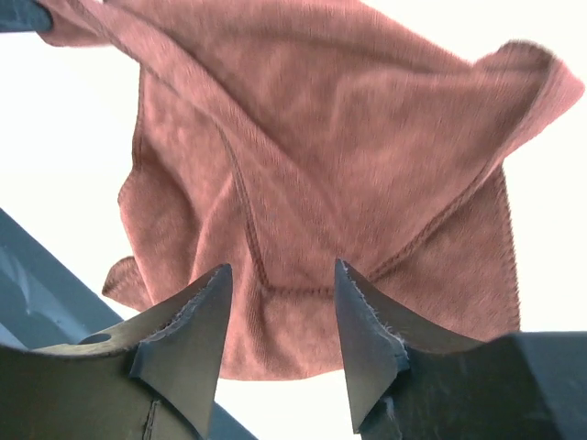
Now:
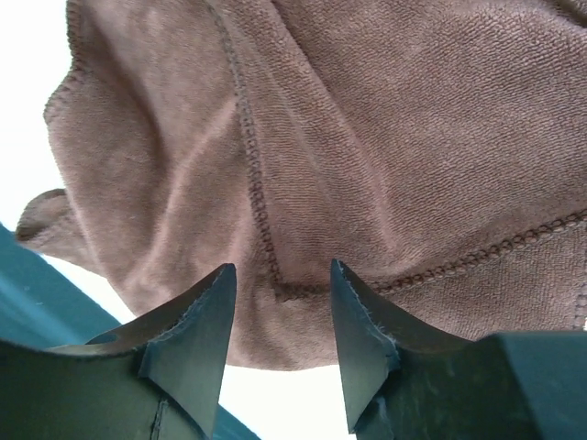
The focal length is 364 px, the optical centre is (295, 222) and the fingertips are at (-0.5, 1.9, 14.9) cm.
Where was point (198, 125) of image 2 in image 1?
[214, 193]
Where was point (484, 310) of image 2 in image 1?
[435, 289]
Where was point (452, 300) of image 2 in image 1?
[408, 285]
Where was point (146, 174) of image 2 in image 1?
[182, 232]
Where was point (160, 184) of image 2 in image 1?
[192, 240]
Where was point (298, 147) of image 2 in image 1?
[274, 192]
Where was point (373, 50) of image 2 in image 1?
[310, 120]
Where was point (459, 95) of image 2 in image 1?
[371, 134]
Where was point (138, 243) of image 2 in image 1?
[179, 282]
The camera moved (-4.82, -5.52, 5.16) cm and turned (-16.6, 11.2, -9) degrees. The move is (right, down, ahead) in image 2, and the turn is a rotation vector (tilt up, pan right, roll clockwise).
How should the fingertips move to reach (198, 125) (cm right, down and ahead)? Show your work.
Same point in image 1: (214, 193)
Lens distortion: small
Without the rotation = (214, 193) rotated by (16.6, -11.2, 9) degrees = (141, 54)
Disparity in y = 54 - 125 = -71 px
Pixels from centre = 54 - 222 = -168 px
Depth = (focal length * move down - pixels from centre * move ahead) / disparity = (364 * (-5.52) - (-168) * 5.16) / (-71) = (-2009.28 - (-866.88)) / (-71) = -1142.4 / (-71) = 16.1 cm
Right of the camera = (x - centre x) * depth / focal length = (198 - 295) * 16.1 / 364 = -4.3 cm
Down from the camera = (y - centre y) * depth / focal length = (125 - 222) * 16.1 / 364 = -4.3 cm
Offset = (right, down, depth) - fingertips = (-4.3, -4.3, 16.1) - (-0.5, 1.9, 14.9) = (-3.8, -6.2, 1.2) cm
Is that point where the fingertips would close? no
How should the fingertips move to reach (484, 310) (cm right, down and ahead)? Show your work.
Same point in image 1: (435, 289)
Lens distortion: small
Without the rotation = (435, 289) rotated by (16.6, -11.2, 9) degrees = (353, 196)
Disparity in x = 353 - 484 = -131 px
Pixels from centre = 353 - 295 = 58 px
Depth = (focal length * move right - pixels from centre * move ahead) / disparity = (364 * (-4.82) - 58 * 5.16) / (-131) = (-1754.48 - 299.28) / (-131) = -2053.76 / (-131) = 15.7 cm
Right of the camera = (x - centre x) * depth / focal length = (484 - 295) * 15.7 / 364 = 8.2 cm
Down from the camera = (y - centre y) * depth / focal length = (310 - 222) * 15.7 / 364 = 3.8 cm
Offset = (right, down, depth) - fingertips = (8.2, 3.8, 15.7) - (-0.5, 1.9, 14.9) = (8.7, 1.9, 0.8) cm
Is that point where the fingertips would close? no
